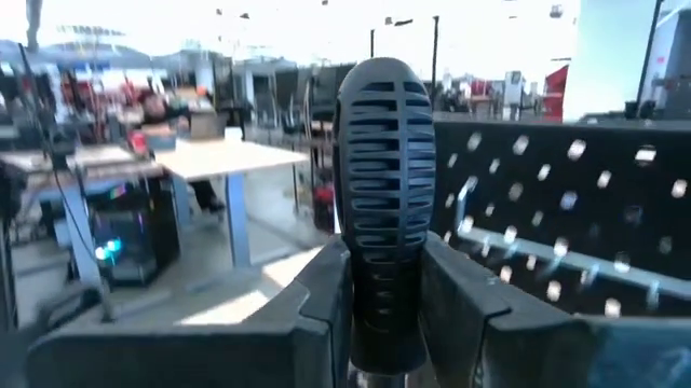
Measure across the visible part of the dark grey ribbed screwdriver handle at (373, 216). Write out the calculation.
True size ≈ 2.5 cm
Edges: (338, 216), (431, 216)
Apparent size = 431 − 338 = 93 px
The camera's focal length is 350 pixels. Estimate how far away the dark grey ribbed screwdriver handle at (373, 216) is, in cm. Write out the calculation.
Depth = focal length × true size ÷ apparent size = 350 × 2.5 ÷ 93 = 9.4 cm
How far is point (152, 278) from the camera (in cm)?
219.6
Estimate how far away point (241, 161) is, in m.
2.037
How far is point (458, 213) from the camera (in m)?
0.215
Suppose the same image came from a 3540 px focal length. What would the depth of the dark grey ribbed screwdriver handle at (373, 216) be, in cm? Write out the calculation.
Depth = focal length × true size ÷ apparent size = 3540 × 2.5 ÷ 93 = 95.2 cm
